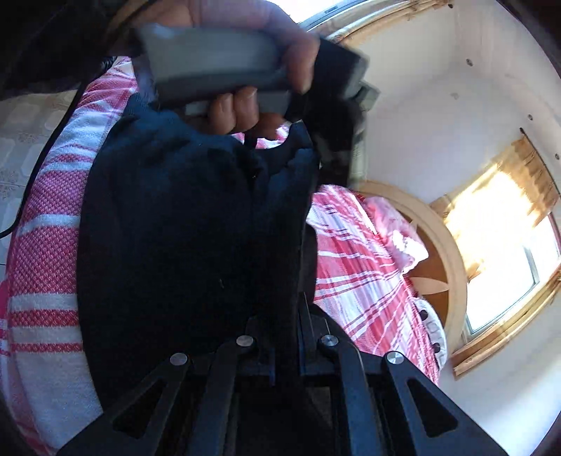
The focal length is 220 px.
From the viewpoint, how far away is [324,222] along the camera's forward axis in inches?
15.01

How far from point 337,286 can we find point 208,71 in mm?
270

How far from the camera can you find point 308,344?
75 millimetres

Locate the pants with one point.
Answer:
[193,228]

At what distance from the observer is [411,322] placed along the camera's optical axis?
28.07 inches

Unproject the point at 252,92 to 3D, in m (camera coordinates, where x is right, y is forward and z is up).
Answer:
(-0.016, 0.094, 0.079)

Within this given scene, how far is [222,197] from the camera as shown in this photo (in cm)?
14.2

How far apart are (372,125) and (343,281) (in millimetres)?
2138

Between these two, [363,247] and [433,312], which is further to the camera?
[433,312]

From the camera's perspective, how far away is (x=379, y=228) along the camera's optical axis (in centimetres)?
123.4

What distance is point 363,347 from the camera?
239mm

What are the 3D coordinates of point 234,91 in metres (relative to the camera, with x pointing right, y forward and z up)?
(-0.024, 0.087, 0.075)

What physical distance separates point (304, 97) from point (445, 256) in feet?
6.05

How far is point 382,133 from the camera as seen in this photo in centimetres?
178.1

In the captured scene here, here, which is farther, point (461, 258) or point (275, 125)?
point (461, 258)

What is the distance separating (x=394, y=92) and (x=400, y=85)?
11.5cm

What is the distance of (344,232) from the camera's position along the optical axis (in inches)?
17.80

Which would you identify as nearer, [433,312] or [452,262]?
[433,312]
